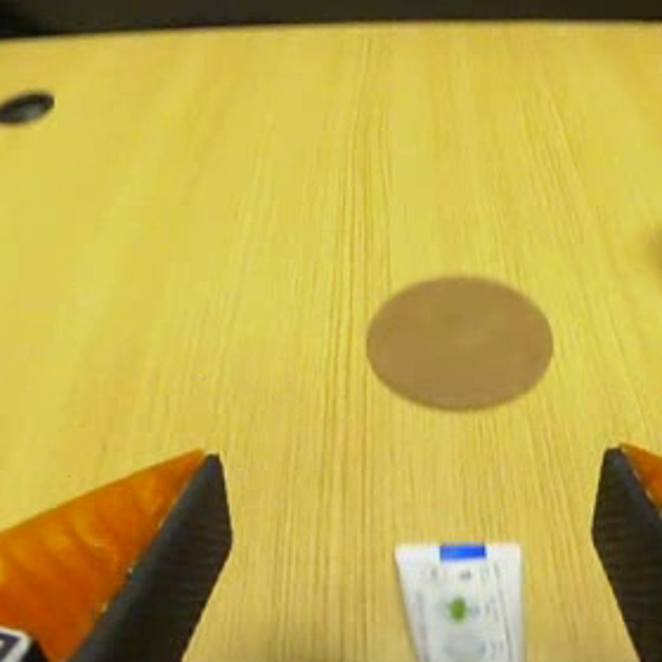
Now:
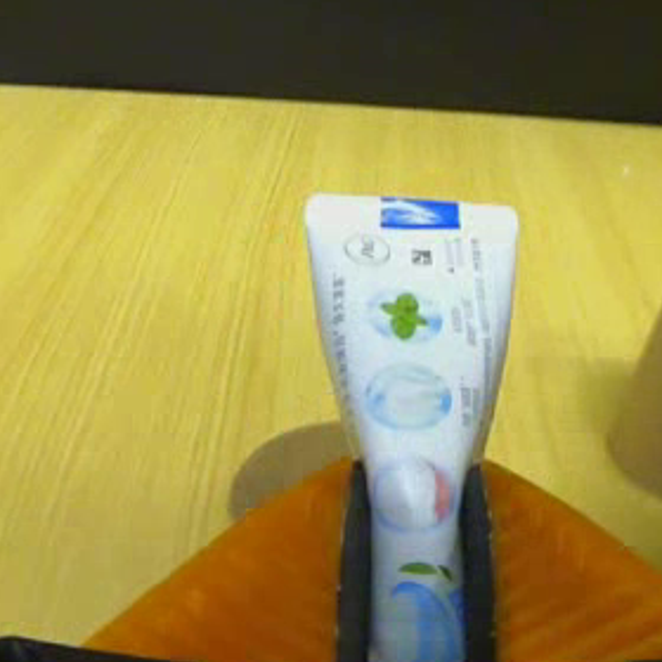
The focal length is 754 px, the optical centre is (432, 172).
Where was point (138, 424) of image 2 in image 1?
[290, 294]
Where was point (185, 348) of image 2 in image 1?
[318, 233]
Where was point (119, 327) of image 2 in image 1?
[258, 222]
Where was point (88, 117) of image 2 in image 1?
[185, 56]
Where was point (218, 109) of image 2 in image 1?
[301, 40]
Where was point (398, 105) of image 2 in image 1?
[459, 24]
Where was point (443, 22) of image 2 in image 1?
out of view
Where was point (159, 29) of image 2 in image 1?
out of view
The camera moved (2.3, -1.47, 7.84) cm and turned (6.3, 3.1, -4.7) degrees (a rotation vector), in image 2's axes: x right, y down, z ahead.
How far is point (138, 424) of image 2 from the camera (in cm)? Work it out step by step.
Same point in image 1: (290, 294)
Lens distortion: too large to triangulate
Estimated depth ≈ 28.2 cm
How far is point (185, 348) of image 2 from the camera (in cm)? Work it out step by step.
Same point in image 1: (318, 233)
Lens distortion: too large to triangulate
Estimated depth ≈ 32.6 cm
